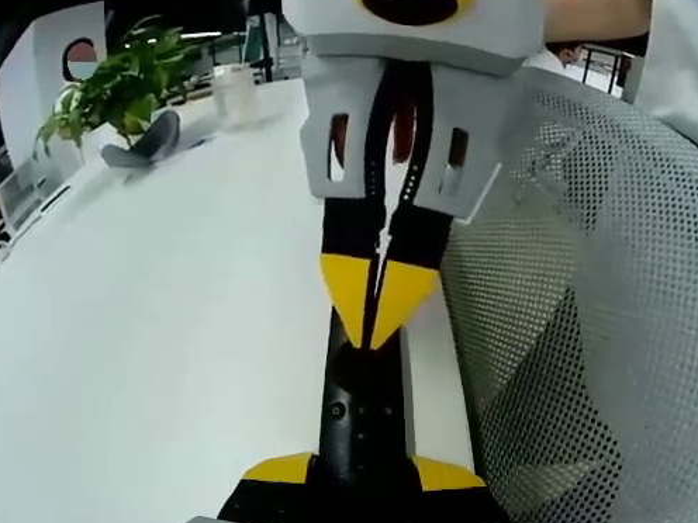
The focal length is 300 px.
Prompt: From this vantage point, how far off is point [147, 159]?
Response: Point [147, 159] sits 42.5 cm from the camera.

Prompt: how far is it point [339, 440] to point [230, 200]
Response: The actual distance between point [339, 440] and point [230, 200] is close to 27.3 cm.

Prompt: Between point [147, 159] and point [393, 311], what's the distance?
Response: Point [393, 311] lies at a distance from point [147, 159] of about 53.5 cm.

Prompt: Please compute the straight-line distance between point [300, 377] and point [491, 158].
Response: The distance from point [300, 377] to point [491, 158] is 13.6 cm.

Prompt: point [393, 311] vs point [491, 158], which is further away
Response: Comparing point [393, 311] with point [491, 158], the object at greater depth is point [393, 311].

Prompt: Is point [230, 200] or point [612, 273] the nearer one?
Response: Between point [230, 200] and point [612, 273], the one more in the foreground is point [612, 273].

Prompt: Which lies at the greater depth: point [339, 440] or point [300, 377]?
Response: Of point [339, 440] and point [300, 377], the one with the larger depth is point [300, 377].

